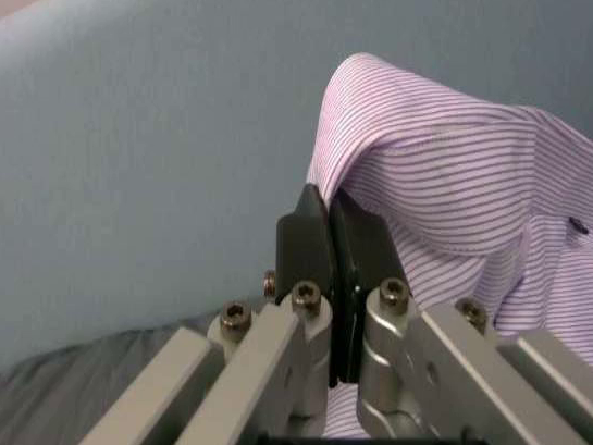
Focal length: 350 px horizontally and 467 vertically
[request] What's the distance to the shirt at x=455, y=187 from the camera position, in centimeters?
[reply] 12.9 centimeters
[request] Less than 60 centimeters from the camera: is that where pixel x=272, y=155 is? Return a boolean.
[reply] True
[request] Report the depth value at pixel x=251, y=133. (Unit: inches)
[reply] 17.6 inches
